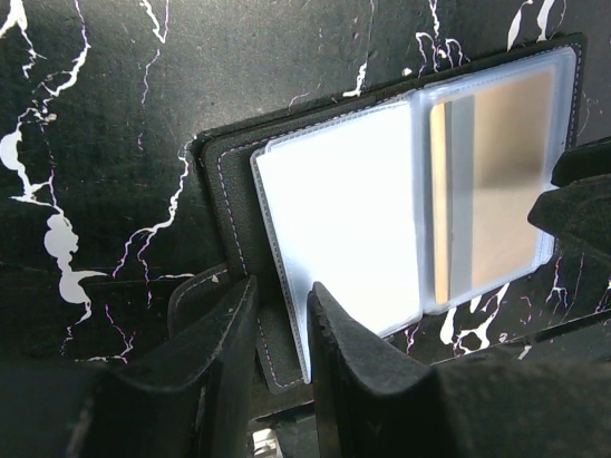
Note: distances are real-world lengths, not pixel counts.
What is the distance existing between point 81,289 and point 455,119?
5.28 inches

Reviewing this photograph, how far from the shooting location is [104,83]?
0.358ft

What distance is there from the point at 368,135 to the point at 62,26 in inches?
3.55

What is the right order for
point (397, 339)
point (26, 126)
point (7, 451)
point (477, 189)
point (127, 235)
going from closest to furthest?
1. point (7, 451)
2. point (26, 126)
3. point (127, 235)
4. point (477, 189)
5. point (397, 339)

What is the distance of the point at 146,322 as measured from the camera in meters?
0.140

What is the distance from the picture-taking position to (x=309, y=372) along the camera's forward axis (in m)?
0.170

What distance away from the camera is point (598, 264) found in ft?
0.845

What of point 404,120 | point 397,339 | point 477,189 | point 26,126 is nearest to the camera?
point 26,126

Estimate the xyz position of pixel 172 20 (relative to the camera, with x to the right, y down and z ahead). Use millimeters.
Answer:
(-34, -54, 111)

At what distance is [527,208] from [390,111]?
85 millimetres

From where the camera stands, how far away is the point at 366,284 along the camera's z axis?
0.166m

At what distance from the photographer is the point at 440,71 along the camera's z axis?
15.4 centimetres

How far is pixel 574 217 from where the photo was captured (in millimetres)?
142

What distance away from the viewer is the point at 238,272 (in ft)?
0.471

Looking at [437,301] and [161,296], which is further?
[437,301]

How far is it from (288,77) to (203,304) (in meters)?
0.078

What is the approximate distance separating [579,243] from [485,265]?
0.049 m

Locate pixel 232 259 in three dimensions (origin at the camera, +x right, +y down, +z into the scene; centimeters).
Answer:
(-2.4, 1.0, 14.1)

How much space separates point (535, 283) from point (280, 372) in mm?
151

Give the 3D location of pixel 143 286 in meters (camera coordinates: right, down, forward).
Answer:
(-0.051, 0.018, 0.135)

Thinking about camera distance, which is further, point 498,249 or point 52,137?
point 498,249

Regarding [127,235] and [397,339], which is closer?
[127,235]

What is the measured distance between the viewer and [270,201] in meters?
0.133
